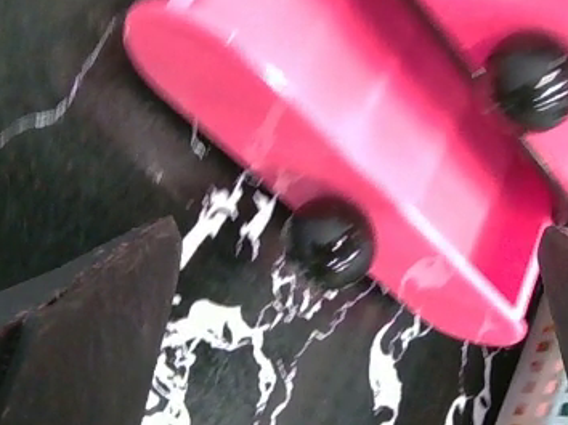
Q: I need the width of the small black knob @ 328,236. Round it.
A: 3 cm
